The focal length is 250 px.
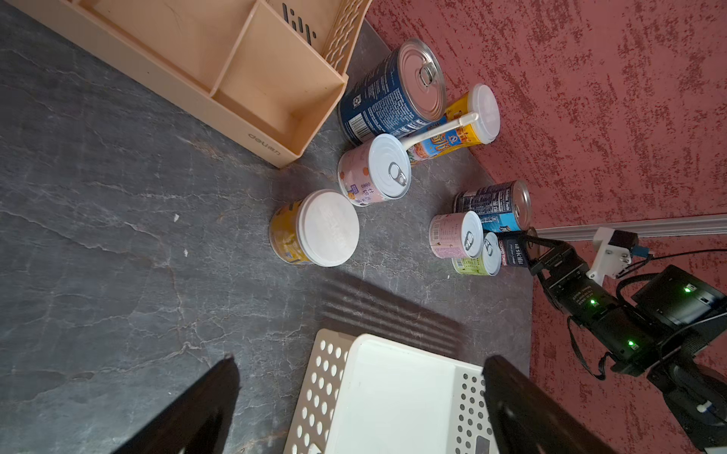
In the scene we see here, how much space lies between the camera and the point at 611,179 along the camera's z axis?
58.6 centimetres

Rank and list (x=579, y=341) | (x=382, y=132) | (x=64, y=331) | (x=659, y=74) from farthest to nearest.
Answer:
(x=579, y=341), (x=659, y=74), (x=382, y=132), (x=64, y=331)

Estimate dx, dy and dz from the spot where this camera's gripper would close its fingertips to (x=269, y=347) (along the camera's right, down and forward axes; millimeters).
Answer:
(-92, 65, 163)

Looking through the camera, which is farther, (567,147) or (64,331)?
(567,147)

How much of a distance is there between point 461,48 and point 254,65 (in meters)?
0.358

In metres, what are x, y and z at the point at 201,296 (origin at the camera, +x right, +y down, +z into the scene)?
(-0.140, 0.059, 0.225)

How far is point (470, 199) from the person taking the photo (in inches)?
19.02

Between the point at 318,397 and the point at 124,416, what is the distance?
0.482ft

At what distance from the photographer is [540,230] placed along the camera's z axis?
851mm

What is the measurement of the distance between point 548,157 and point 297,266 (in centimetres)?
61.0

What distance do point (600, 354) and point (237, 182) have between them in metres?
0.919

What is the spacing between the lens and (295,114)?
11.04 inches

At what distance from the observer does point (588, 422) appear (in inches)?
24.75

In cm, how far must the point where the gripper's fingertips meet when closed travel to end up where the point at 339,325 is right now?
23.1

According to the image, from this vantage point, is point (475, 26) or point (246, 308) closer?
point (246, 308)

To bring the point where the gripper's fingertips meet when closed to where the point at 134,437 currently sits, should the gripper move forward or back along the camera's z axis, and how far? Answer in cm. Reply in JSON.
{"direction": "back", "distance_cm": 3.3}

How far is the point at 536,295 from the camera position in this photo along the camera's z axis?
81.2cm

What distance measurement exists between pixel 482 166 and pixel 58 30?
724mm

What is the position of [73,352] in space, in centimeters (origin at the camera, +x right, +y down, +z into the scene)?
(-19.7, 8.2, 17.4)

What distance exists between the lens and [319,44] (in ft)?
1.087

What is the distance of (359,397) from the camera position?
0.323 metres

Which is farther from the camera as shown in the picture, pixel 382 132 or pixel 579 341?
pixel 579 341

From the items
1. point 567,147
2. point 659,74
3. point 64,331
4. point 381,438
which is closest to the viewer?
point 64,331

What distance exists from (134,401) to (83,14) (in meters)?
0.250

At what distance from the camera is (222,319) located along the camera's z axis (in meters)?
0.234

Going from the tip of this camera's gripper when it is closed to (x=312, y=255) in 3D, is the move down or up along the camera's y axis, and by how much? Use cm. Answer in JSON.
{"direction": "up", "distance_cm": 2.6}

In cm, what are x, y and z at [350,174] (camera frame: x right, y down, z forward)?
(-1.2, -5.8, 31.4)
